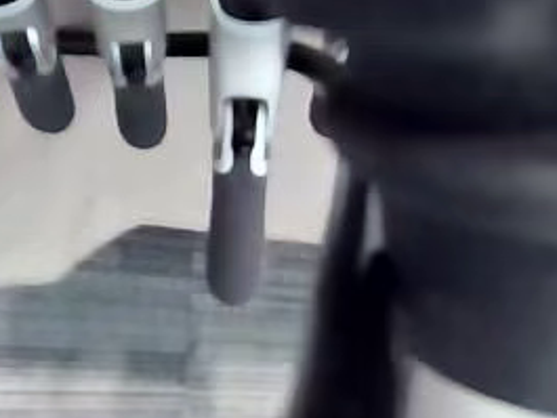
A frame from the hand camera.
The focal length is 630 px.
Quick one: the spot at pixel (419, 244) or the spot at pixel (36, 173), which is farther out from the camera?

the spot at pixel (36, 173)

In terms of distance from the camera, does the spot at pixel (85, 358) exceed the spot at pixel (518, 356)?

yep

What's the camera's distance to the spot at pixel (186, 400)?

around 601 millimetres

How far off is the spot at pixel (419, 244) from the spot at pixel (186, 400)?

around 577 millimetres

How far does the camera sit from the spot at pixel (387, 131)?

around 57 millimetres

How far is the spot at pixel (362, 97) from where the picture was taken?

around 58 millimetres

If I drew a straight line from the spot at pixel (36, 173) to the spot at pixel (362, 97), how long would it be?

around 162 millimetres

